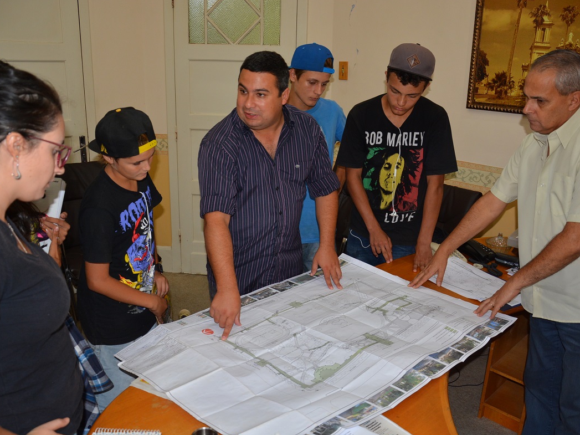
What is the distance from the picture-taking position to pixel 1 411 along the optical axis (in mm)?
1008

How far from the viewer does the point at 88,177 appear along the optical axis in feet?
10.6

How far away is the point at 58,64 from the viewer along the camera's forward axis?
385 centimetres

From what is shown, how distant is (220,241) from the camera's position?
164cm

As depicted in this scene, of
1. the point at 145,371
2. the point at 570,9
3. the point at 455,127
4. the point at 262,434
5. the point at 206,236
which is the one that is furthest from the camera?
the point at 455,127

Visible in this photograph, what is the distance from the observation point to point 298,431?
1.12m

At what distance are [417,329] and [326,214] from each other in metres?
0.64

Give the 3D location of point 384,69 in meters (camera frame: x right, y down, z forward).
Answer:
(0.73, -1.14, 3.81)

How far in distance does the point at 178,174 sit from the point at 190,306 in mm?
1182

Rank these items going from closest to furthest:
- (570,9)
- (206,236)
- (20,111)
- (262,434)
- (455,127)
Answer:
(20,111)
(262,434)
(206,236)
(570,9)
(455,127)

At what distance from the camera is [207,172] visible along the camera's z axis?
1.71 m

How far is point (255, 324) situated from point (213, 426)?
458 mm

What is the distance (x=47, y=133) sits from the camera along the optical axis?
3.22ft

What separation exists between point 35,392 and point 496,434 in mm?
2388

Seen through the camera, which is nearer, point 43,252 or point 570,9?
point 43,252

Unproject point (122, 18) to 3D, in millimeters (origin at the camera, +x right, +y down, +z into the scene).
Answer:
(-1344, -1597, 3977)

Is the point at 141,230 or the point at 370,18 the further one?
the point at 370,18

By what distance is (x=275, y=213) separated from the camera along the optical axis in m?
1.87

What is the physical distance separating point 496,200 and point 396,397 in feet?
3.58

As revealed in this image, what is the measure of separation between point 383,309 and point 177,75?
3.10 metres

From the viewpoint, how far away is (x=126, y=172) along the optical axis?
173 centimetres

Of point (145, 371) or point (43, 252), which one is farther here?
point (145, 371)

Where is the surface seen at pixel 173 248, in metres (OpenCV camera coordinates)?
(-1.07, 0.28, 4.55)
